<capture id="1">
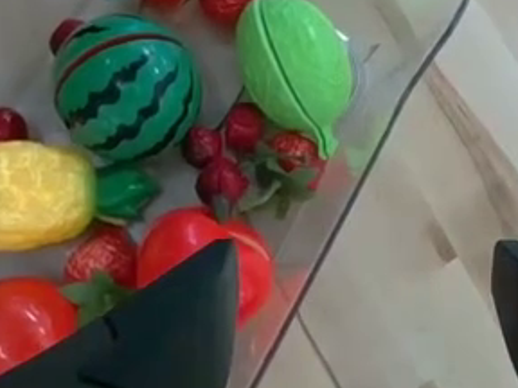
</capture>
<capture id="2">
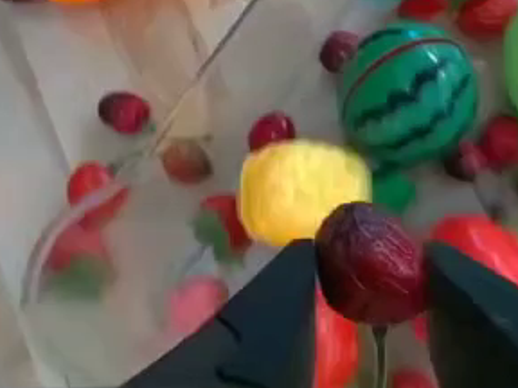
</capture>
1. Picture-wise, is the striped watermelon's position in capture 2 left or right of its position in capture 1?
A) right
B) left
A) right
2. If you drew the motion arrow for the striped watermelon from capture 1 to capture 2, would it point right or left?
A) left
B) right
B) right
